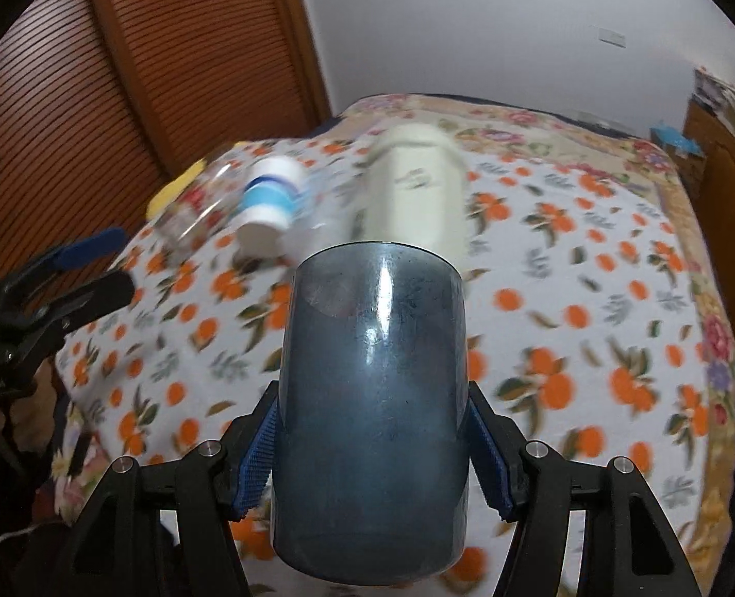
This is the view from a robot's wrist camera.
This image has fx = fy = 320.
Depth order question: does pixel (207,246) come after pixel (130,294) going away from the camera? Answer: yes
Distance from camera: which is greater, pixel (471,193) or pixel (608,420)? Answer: pixel (471,193)
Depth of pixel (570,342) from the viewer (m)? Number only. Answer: 0.189
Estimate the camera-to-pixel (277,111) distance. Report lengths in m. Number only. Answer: 1.039
